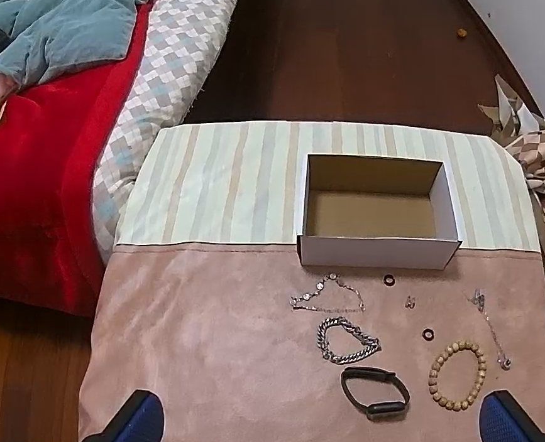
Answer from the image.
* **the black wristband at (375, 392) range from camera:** 35.9 centimetres
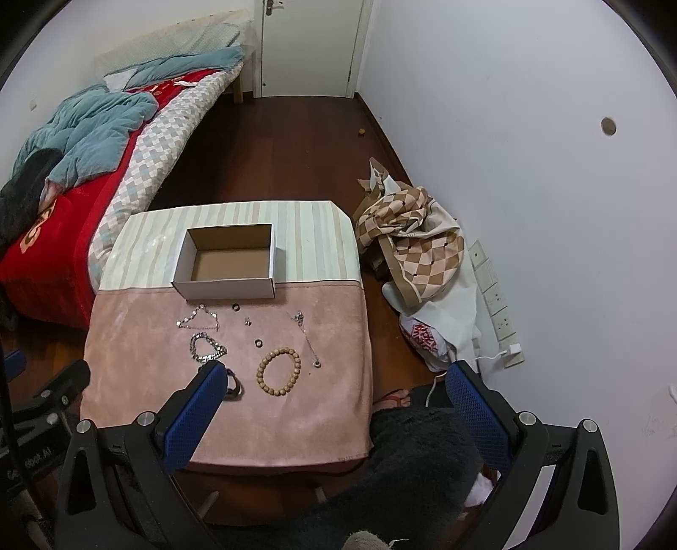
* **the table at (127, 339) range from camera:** 36.8 centimetres
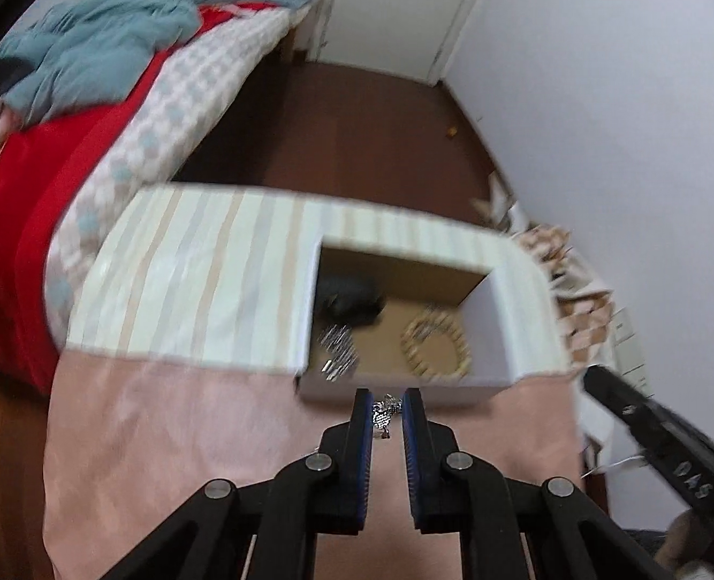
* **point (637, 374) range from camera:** 59.5 centimetres
